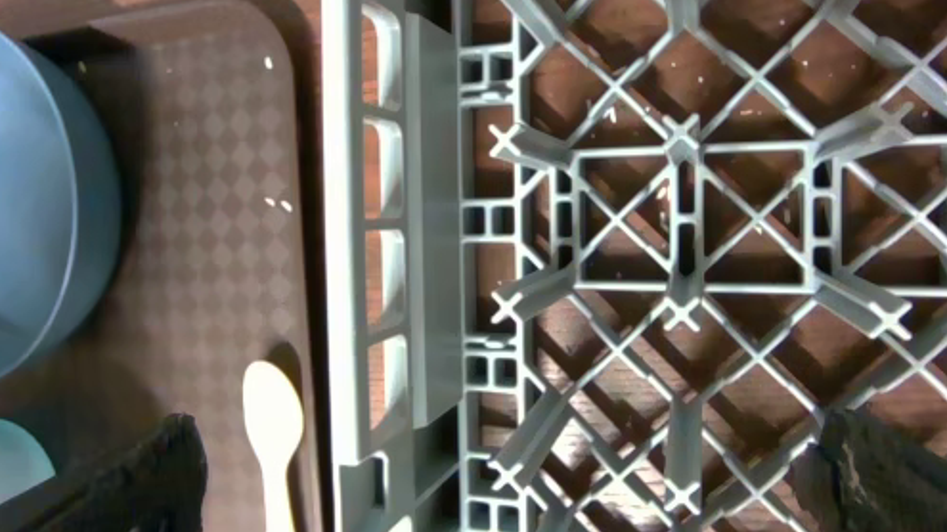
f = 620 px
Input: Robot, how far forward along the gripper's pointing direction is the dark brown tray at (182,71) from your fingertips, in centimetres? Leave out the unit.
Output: 27.3
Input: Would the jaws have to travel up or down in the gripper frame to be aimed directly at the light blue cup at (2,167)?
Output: down
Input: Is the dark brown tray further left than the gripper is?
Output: yes
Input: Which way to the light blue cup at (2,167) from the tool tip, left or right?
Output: left
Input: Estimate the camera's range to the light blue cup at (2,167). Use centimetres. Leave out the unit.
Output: 38.1
